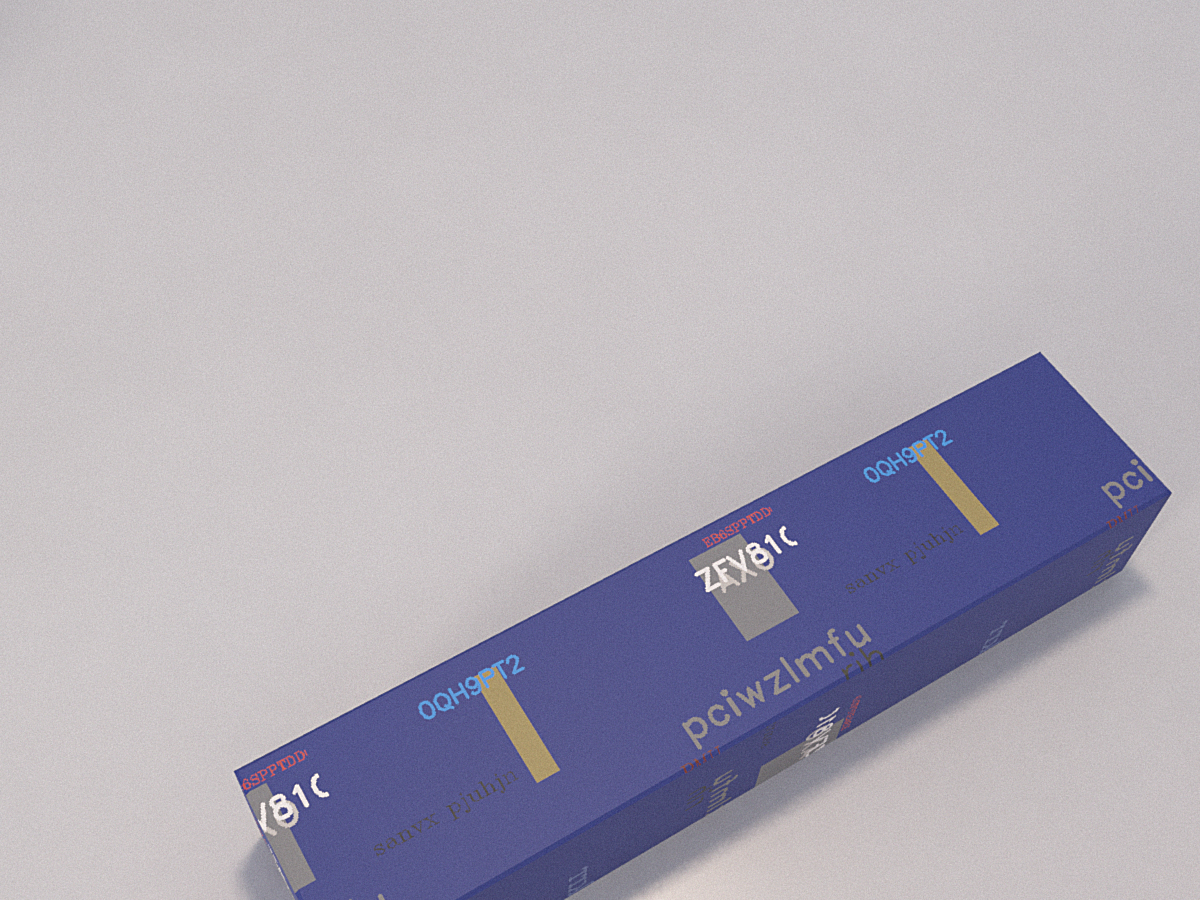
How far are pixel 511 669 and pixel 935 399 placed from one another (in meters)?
0.140

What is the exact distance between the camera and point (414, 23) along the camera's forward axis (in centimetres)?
44.7

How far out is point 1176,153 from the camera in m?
0.428

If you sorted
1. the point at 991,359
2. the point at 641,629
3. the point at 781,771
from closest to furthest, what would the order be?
the point at 641,629, the point at 781,771, the point at 991,359

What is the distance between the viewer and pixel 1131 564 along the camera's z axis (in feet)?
1.165

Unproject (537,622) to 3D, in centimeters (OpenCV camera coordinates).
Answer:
(-1.2, 3.4, 30.3)

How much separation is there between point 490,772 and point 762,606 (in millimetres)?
63

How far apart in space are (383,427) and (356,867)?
124mm

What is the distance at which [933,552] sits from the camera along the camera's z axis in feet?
1.031

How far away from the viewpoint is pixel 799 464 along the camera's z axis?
36.7 centimetres

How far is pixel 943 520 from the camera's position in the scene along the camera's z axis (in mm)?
319

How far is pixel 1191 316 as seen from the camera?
396 mm

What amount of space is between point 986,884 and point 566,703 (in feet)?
0.312

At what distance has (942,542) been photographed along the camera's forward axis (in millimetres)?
316

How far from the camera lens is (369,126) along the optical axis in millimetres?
424

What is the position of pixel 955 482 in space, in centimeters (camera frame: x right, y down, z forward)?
(7.4, 0.7, 32.4)

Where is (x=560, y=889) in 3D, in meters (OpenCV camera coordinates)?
(-0.008, 0.085, 0.301)

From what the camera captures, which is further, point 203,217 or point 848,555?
point 203,217

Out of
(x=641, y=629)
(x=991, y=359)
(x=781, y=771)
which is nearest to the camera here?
(x=641, y=629)

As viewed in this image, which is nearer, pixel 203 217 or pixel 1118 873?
pixel 1118 873

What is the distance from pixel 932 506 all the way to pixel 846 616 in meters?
0.033

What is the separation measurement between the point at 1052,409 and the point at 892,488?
0.042 meters
